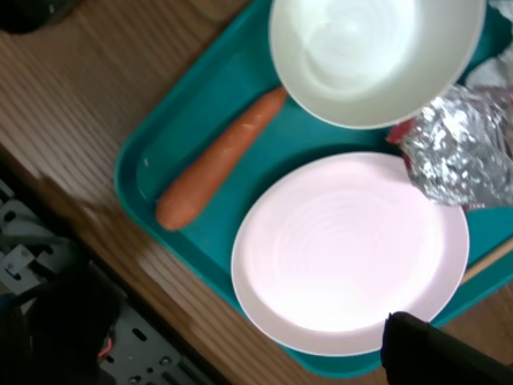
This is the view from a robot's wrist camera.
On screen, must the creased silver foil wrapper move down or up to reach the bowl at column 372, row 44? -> up
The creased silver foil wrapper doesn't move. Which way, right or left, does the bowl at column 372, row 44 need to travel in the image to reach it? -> right
